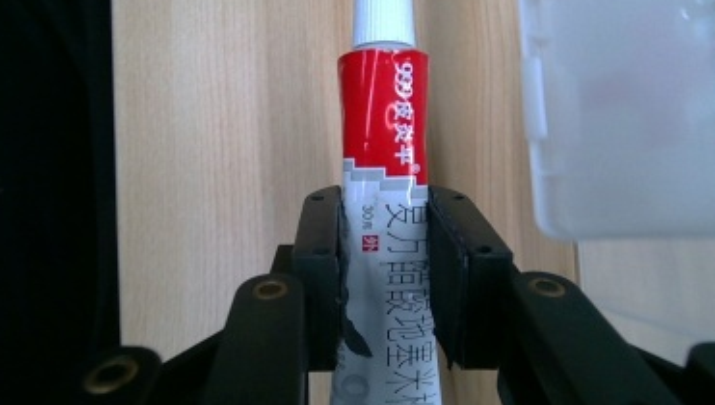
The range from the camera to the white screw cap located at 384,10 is 9 cm.
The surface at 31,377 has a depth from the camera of 16 cm.
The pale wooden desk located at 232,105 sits 15 cm from the camera.
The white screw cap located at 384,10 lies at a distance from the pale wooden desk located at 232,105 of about 8 cm.
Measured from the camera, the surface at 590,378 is 5 cm away.
